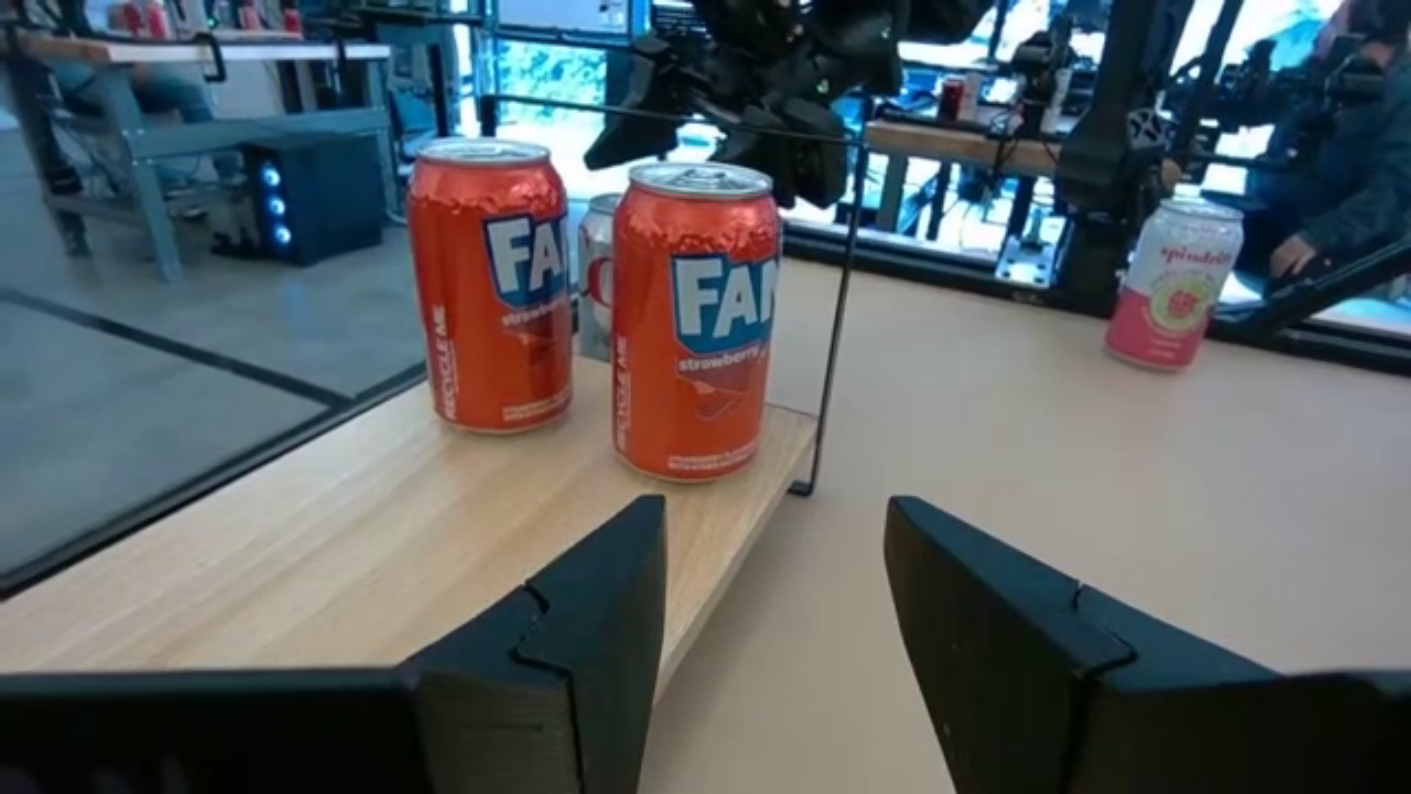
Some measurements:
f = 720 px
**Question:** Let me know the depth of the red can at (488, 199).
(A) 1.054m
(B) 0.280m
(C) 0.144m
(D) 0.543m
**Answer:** (B)

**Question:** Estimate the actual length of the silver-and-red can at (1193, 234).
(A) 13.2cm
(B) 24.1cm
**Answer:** (A)

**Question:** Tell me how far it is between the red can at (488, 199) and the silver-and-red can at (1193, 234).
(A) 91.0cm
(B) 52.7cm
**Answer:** (B)

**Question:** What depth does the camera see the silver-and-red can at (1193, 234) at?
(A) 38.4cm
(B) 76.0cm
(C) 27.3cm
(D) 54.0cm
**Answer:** (D)

